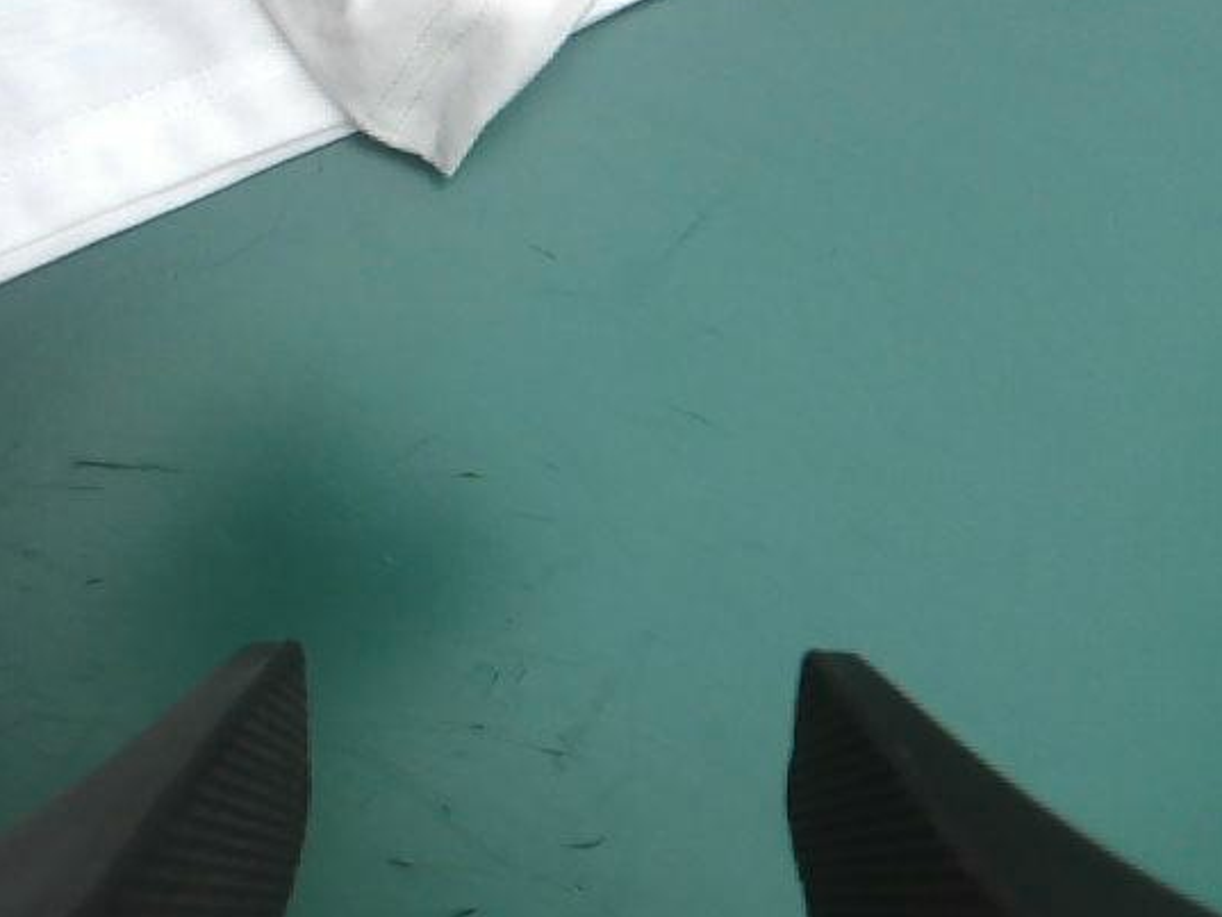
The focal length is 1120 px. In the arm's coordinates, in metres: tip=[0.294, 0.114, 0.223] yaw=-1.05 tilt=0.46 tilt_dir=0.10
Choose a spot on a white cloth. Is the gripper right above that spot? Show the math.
White cloth: pixel (28, 96)
Where the gripper would land: (421, 599)
Gap right in the image ≈ -0.088 m
Gap up in the image ≈ 0.108 m
Image right, in the arm's axes = (cos(yaw), sin(yaw)) = (cos(-1.05), sin(-1.05)) = (0.498, -0.867)
Image up, in the arm's axes = (-sin(yaw), cos(yaw)) = (0.867, 0.498)
Move = gap right × image right + gap up × image up = -0.088 × (0.498, -0.867) + 0.108 × (0.867, 0.498) = (0.050, 0.130) m
New position = tip + move = (0.294, 0.114) + (0.050, 0.130) = (0.344, 0.244) m
Length of the move = √(0.050² + 0.130²) = 0.139 m
Lined up (within 0.02 m)? 0.139 ≥ 0.02, so no
